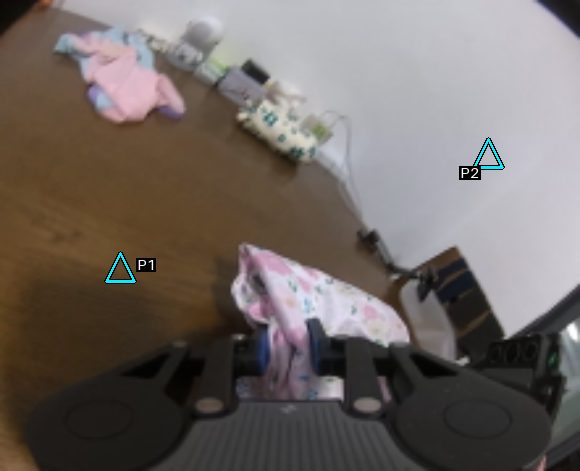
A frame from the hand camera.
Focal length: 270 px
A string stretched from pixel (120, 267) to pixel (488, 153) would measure 1174 mm.
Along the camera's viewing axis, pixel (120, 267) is 144 mm out.
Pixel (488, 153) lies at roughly 785 mm from the camera.
